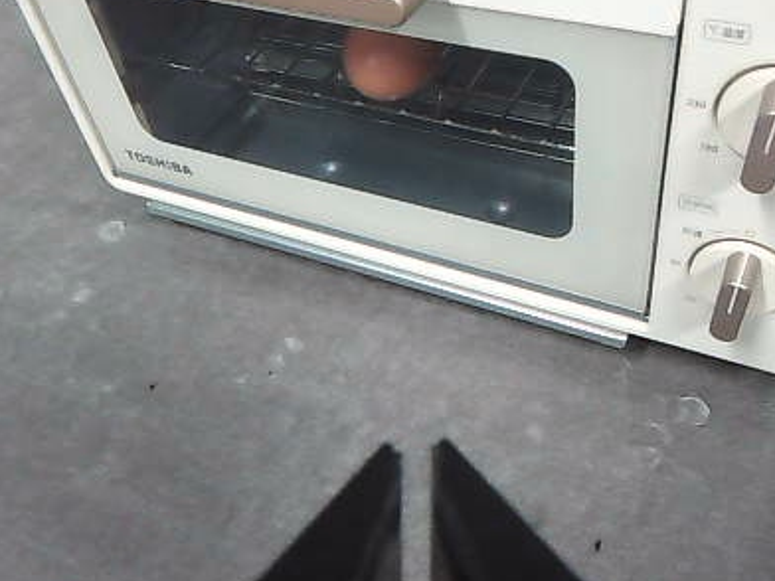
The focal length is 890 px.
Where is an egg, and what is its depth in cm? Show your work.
Position in the image: (388, 66)
Edge pixels: (342, 58), (432, 76)
Size in pixels = sqrt((432 - 342)^2 + (76 - 58)^2) = 92 px
True size: about 4.0 cm
Distance from the camera = focal length * true size / size in pixels = 890 * 4.0 / 92 = 38.7 cm
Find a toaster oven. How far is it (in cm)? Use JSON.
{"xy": [560, 60], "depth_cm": 30.1}
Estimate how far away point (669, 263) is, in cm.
34.3
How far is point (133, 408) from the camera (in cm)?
41.3
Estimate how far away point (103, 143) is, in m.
0.464
